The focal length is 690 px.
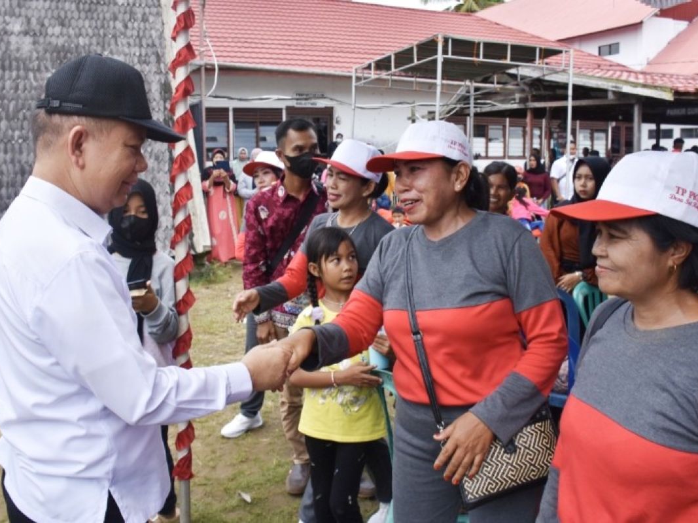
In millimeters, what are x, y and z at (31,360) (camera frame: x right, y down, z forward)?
(-759, 237, 1653)

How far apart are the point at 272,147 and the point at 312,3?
6.40m

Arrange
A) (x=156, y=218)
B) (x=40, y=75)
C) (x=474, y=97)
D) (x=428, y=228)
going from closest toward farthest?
1. (x=428, y=228)
2. (x=156, y=218)
3. (x=40, y=75)
4. (x=474, y=97)

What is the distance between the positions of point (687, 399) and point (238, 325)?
6.64m

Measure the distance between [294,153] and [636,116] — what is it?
9.64 metres

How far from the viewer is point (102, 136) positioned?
5.76 ft

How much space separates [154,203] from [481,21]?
20.4 meters

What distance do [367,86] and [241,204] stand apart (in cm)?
530

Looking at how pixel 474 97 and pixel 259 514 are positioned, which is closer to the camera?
pixel 259 514

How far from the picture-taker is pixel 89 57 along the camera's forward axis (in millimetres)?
1808

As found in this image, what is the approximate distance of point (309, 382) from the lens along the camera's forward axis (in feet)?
9.91

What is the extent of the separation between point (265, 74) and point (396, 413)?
13343 millimetres

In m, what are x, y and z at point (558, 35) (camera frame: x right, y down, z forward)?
(8.75, -9.44, 28.86)

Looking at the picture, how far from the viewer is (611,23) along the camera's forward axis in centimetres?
2767

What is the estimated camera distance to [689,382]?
1.56 m

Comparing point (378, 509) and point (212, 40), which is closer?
point (378, 509)

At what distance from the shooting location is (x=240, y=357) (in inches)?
264

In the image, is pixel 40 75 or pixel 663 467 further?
pixel 40 75

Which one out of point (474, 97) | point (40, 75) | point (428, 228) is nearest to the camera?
point (428, 228)

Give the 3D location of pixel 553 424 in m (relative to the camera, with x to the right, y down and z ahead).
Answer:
(0.66, 0.53, 2.23)

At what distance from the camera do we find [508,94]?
1444cm

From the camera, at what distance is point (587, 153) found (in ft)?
52.8

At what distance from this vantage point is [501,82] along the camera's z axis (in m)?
13.7
